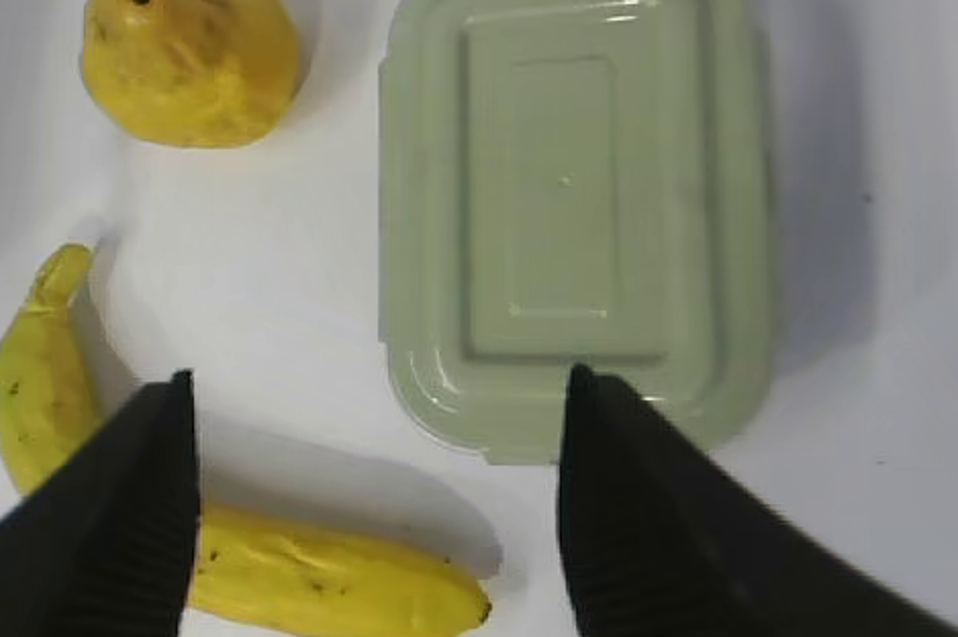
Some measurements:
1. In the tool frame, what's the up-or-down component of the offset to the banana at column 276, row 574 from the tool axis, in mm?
Offset is 157 millimeters down.
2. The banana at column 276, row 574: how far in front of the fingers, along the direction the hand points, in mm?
Roughly 146 millimeters.
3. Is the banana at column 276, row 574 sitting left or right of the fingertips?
Left.
